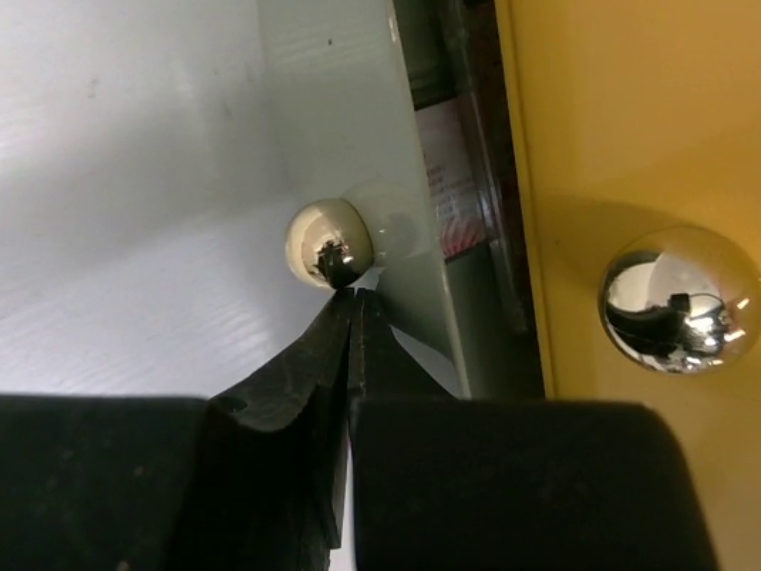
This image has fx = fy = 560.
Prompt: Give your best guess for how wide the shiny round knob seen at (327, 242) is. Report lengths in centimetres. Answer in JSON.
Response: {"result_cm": 2.2}

